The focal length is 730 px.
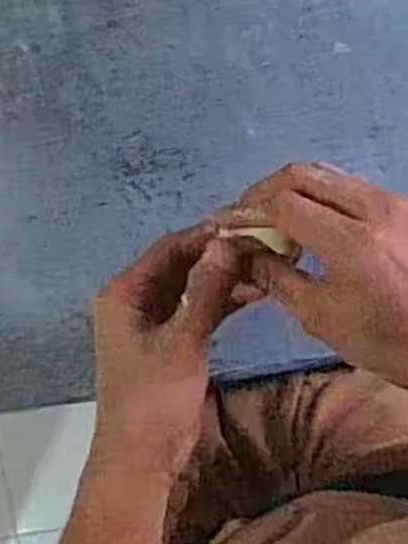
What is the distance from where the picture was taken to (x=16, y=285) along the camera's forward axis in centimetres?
47.6

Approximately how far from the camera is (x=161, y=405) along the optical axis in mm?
373

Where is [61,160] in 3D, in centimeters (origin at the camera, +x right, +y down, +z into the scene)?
(-9.2, -7.1, 45.9)

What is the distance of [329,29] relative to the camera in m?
0.45

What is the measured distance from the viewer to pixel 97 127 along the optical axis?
0.45m

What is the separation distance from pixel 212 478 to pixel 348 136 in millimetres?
222

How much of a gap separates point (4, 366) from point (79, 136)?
15.7 cm

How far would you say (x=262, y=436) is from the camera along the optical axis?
45.8 centimetres

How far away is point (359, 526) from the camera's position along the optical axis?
0.38 metres

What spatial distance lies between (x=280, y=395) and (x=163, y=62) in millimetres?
224

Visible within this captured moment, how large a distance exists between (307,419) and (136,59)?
0.785ft

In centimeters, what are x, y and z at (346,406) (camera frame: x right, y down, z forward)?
(8.1, 7.5, 44.8)

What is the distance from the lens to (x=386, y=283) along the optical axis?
12.58 inches

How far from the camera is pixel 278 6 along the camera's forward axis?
0.44m

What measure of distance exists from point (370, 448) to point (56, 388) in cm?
19.4

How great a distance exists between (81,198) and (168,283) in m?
0.12

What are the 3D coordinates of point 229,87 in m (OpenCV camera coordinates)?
(0.017, -0.116, 0.452)

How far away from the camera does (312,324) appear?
363mm
